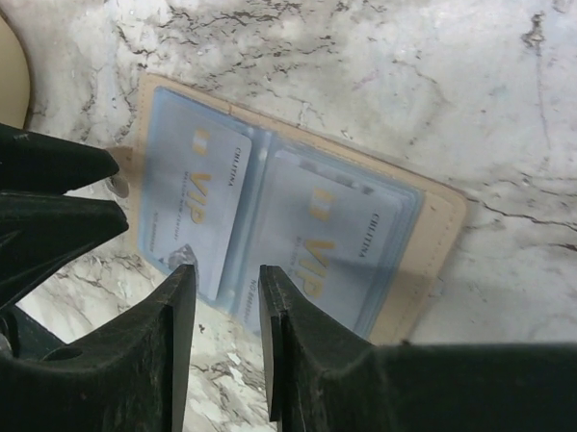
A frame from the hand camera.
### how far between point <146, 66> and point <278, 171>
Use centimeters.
9.2 cm

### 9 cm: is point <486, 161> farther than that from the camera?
yes

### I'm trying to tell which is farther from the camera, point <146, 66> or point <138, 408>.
point <146, 66>

